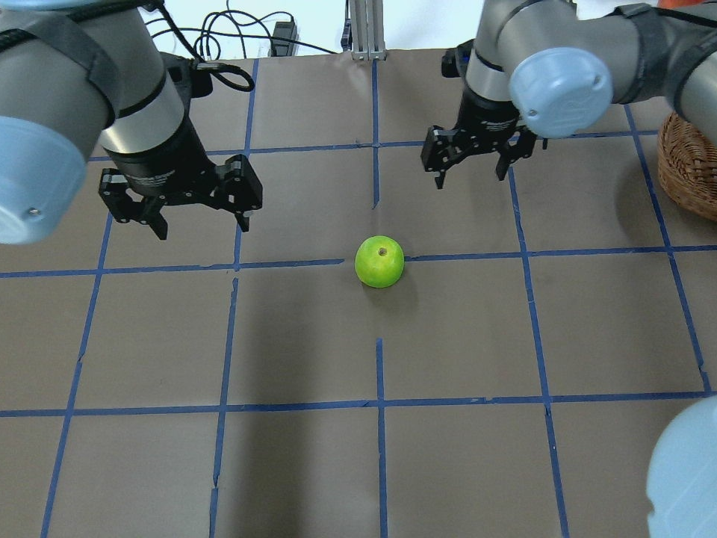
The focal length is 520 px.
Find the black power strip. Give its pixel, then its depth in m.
(283, 29), 1.206 m
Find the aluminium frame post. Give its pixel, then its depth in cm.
(367, 23), 98.7 cm
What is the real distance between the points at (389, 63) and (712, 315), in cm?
73.3
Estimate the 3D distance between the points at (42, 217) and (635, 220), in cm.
88.0
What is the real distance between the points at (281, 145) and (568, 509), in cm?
76.7
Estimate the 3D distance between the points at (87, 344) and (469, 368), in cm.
61.8
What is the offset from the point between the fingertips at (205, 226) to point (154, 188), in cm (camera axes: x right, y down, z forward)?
-0.5, -2.3, -12.8
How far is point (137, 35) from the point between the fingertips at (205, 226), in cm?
26.0
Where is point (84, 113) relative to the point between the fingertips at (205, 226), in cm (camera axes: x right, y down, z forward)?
1.7, -4.4, -28.3
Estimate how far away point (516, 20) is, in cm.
47.1
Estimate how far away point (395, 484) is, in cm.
73.8
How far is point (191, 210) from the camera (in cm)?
94.6
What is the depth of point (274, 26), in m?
1.220
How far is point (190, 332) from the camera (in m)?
0.850
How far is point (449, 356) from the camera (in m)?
0.809
